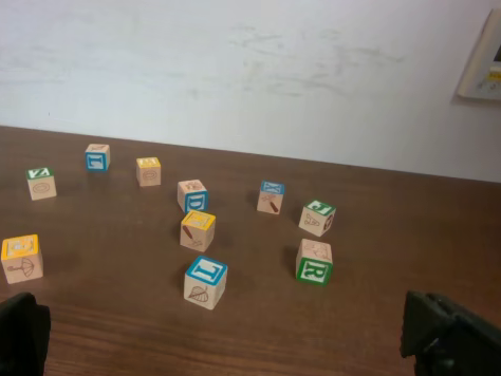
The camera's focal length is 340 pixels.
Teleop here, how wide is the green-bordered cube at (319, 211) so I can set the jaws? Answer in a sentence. A grasp on the green-bordered cube at (319, 211) requires a jaw opening of about 3.6 cm.
